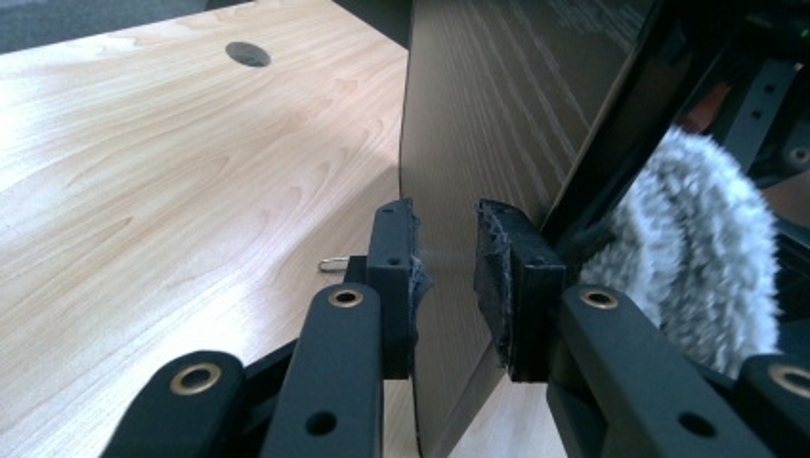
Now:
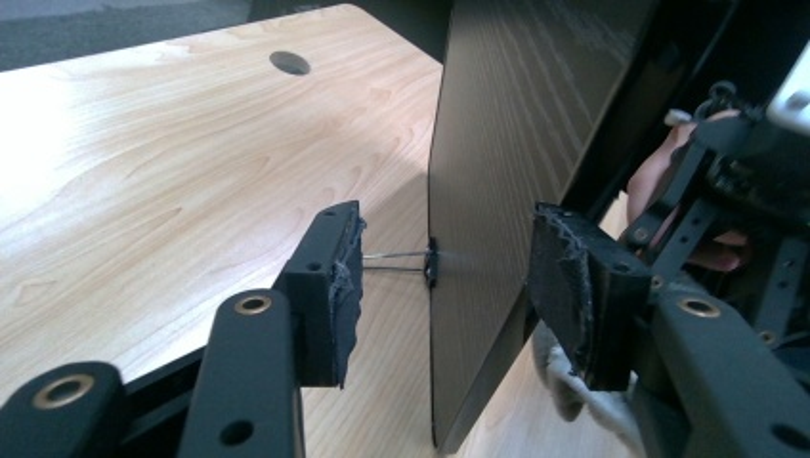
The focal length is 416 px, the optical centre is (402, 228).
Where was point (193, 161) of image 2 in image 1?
[144, 165]
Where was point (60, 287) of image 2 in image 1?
out of view
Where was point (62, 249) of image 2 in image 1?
out of view
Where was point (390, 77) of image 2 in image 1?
[356, 66]
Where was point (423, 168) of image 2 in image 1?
[393, 161]
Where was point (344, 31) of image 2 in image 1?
[306, 19]
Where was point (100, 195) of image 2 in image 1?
[35, 208]
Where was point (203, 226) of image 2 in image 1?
[157, 236]
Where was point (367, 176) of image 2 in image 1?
[336, 172]
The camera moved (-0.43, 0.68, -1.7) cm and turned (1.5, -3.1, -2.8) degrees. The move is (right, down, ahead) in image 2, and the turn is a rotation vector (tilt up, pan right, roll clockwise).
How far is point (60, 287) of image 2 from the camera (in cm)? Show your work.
Same point in image 1: out of view, so can't triangulate
Depth ~ 24.7 cm
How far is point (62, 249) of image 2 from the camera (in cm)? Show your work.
Same point in image 1: out of view, so can't triangulate
Depth ~ 26.1 cm
